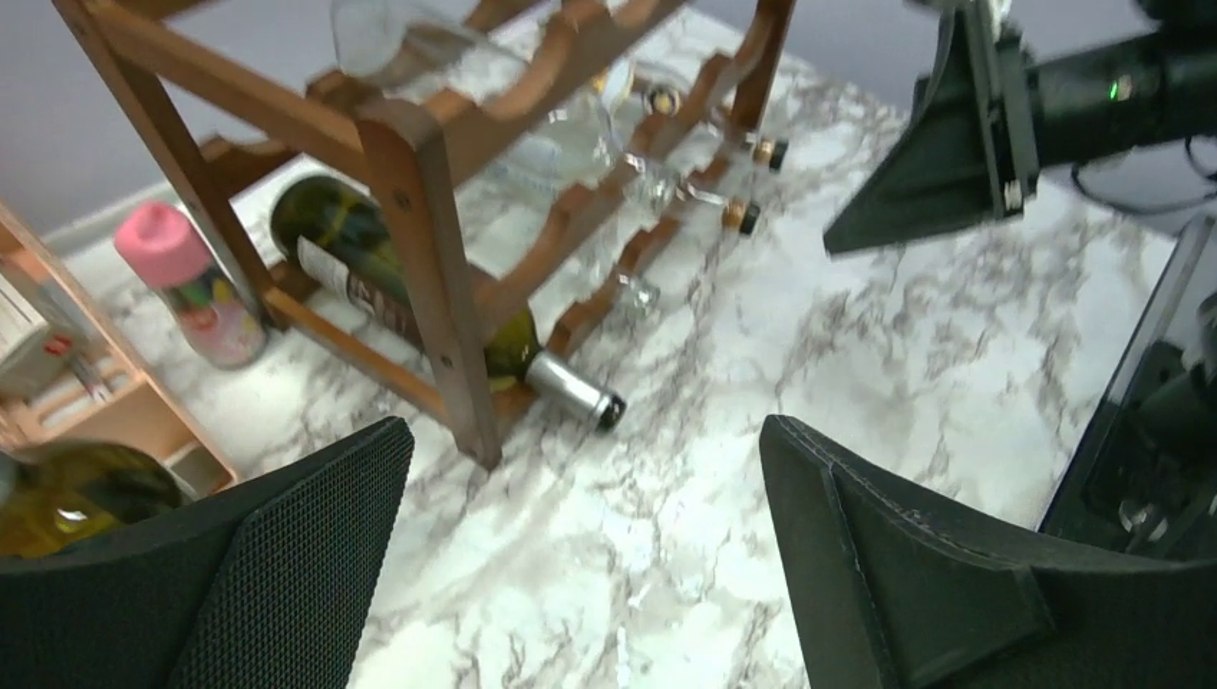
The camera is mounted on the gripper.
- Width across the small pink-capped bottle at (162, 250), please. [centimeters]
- The small pink-capped bottle at (162, 250): about 4.0cm.
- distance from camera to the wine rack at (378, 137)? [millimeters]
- Its depth is about 217mm.
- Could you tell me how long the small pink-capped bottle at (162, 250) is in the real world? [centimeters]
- It measures roughly 12.8cm.
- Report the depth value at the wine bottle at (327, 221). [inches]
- About 17.7in.
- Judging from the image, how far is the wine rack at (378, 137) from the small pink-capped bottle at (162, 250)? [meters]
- About 0.238m apart.
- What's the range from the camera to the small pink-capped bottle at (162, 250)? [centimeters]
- That's 36.5cm.
